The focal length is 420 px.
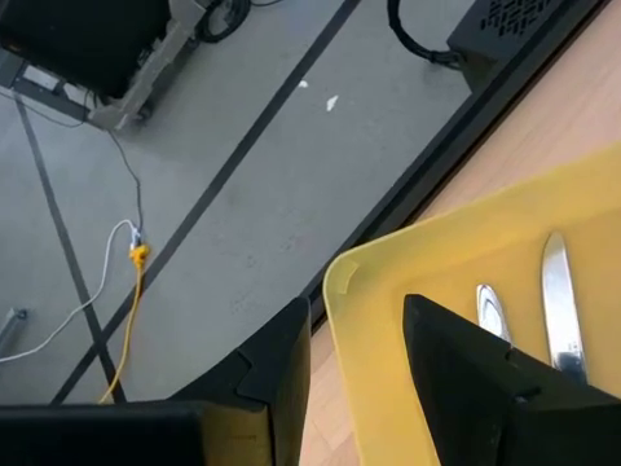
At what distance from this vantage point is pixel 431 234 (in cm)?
21.2

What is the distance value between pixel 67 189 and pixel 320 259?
1.870 m

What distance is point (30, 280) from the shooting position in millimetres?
2470

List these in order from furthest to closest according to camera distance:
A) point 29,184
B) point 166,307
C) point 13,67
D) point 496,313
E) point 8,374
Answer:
point 29,184, point 8,374, point 13,67, point 166,307, point 496,313

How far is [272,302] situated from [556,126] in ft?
4.041

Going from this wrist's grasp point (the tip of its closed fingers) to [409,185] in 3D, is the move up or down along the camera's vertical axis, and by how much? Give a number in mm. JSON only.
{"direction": "up", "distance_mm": 50}

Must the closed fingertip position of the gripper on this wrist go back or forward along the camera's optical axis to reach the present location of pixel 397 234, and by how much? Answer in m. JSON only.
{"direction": "forward", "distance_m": 0.097}

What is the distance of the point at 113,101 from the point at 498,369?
2386mm

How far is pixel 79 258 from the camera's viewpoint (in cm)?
220.2

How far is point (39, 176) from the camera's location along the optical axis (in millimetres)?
2733

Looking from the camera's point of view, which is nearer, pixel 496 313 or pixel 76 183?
pixel 496 313

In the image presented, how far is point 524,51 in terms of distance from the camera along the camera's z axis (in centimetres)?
24.3

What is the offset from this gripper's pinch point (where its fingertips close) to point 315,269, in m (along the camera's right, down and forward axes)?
(0.003, 0.098, 1.231)

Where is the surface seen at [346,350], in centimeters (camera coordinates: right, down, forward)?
(1.9, 6.2, 22.0)

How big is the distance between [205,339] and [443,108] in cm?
113.4

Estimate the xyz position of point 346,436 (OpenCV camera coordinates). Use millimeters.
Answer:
(23, 131, 267)

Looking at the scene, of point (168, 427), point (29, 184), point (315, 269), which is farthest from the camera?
point (29, 184)

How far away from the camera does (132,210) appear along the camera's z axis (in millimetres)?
2029

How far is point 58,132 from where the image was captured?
8.950 ft

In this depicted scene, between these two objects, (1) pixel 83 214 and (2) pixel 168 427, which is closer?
(2) pixel 168 427

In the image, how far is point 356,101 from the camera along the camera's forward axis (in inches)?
55.60

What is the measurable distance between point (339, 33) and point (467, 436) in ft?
5.414

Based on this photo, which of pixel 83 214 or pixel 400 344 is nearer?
pixel 400 344

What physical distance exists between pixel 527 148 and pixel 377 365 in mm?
157

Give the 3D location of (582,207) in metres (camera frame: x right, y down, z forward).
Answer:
(0.140, -0.013, 0.212)

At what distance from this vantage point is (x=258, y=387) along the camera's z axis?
0.202 ft

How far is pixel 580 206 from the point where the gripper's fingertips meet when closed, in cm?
16.5
